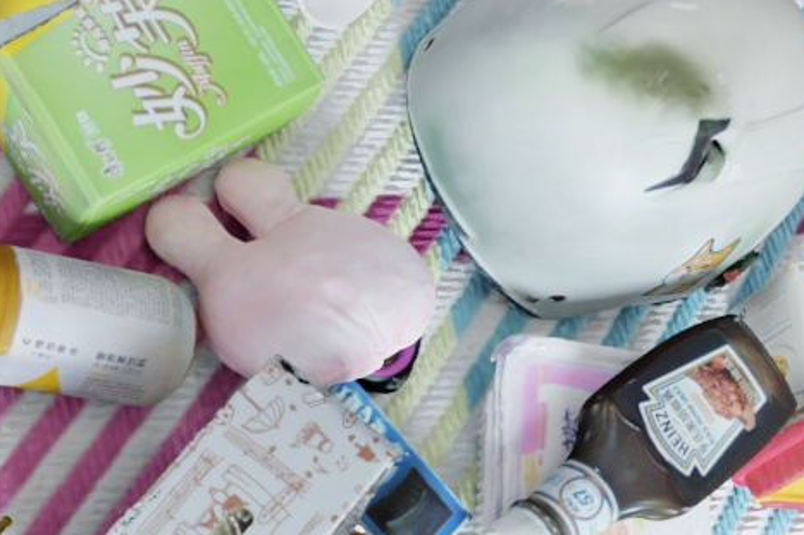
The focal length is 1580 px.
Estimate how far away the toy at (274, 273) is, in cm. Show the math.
Opposite edges: (151, 205), (413, 353)
Real span ≈ 15.8 cm
Apparent span = sqrt((413 - 151)^2 + (353 - 205)^2) = 301 px
Depth = focal length * real span / apparent span = 1580 * 15.8 / 301 = 82.9 cm
